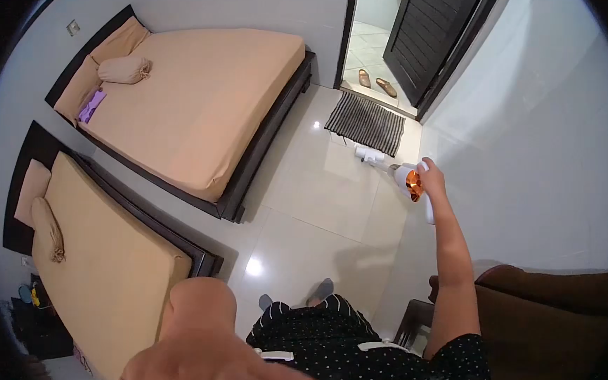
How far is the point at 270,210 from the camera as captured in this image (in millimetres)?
1296

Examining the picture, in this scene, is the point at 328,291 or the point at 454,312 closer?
the point at 454,312

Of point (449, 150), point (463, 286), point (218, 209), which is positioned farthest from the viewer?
point (449, 150)

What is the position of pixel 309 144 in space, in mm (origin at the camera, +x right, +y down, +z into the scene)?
(36, -302, 1424)

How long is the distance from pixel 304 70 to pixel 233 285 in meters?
1.45

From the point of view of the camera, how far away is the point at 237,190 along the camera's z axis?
3.636 feet

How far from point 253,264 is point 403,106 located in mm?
1646

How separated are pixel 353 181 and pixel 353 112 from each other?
0.54 meters

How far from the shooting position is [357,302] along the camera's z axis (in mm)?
1144

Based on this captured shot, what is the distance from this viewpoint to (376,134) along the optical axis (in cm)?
147.1

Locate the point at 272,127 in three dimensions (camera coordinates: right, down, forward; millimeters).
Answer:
(-189, -378, 1253)

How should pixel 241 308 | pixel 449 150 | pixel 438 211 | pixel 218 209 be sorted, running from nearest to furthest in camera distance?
pixel 438 211 < pixel 218 209 < pixel 241 308 < pixel 449 150

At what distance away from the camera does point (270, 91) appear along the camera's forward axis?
1.06 meters

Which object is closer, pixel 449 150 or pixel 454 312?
pixel 454 312

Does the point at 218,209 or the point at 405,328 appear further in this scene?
the point at 218,209

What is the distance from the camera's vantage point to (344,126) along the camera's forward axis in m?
1.49

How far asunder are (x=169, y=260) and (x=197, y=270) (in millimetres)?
176

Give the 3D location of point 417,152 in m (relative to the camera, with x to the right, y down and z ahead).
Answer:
(0.857, -0.287, 1.460)

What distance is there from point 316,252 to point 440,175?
0.92 meters

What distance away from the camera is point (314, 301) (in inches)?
43.78

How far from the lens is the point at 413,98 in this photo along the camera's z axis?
1.55 m

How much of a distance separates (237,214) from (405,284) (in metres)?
1.10

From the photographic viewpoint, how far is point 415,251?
1170mm
